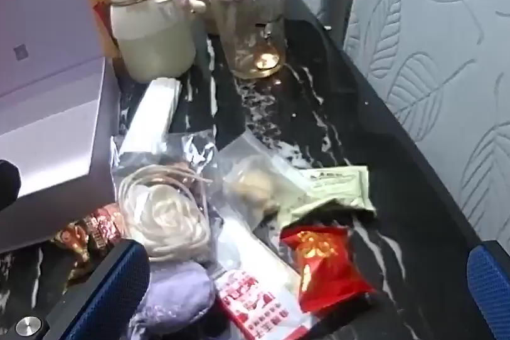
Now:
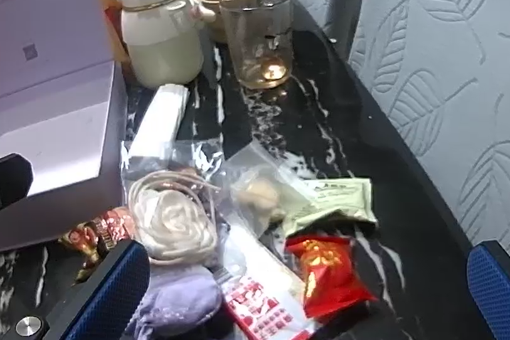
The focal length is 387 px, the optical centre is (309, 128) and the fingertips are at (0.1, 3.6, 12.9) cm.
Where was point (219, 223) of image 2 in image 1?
[212, 217]
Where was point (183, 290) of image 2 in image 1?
[175, 287]
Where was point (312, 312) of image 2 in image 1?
[309, 307]
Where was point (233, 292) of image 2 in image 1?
[227, 287]
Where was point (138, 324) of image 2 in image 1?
[131, 323]
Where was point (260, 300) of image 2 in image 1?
[255, 295]
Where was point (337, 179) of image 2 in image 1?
[333, 167]
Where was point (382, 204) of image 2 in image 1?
[381, 192]
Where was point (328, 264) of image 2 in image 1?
[323, 256]
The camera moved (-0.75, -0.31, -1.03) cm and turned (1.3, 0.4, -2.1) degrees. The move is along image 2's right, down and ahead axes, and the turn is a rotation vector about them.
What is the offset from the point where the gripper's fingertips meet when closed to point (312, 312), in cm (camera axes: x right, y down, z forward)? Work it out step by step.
In image 1: (309, 307)
Lens distortion: large, but it has little effect on this depth
Without the rotation = (309, 307) rotated by (-1.3, -0.4, 2.1) degrees = (299, 318)
Disparity in x = 299 − 312 = -13 px
Pixels from centre = 299 − 309 = -10 px
Depth = (focal length × move right − pixels from centre × move ahead) / disparity = (387 × (-0.75) − (-10) × (-1.03)) / (-13) = (-290.25 − 10.3) / (-13) = -300.55 / (-13) = 23.1 cm
Right of the camera ≈ 0.2 cm
Down from the camera ≈ 12.0 cm
Offset = (right, down, depth) − fingertips = (0.2, 12.0, 23.1) − (0.1, 3.6, 12.9) = (0.1, 8.4, 10.2) cm
Between the fingers? no
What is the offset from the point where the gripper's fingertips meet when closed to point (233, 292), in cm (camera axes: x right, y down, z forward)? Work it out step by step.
In image 1: (227, 287)
Lens distortion: large, but it has little effect on this depth
Without the rotation = (227, 287) rotated by (-1.3, -0.4, 2.1) degrees = (217, 294)
Disparity in x = 217 − 233 = -16 px
Pixels from centre = 217 − 309 = -92 px
Depth = (focal length × move right − pixels from centre × move ahead) / disparity = (387 × (-0.75) − (-92) × (-1.03)) / (-16) = (-290.25 − 94.76) / (-16) = -385.01 / (-16) = 24.1 cm
Right of the camera ≈ -5.1 cm
Down from the camera ≈ 11.0 cm
Offset = (right, down, depth) − fingertips = (-5.1, 11.0, 24.1) − (0.1, 3.6, 12.9) = (-5.2, 7.4, 11.2) cm
Between the fingers? no
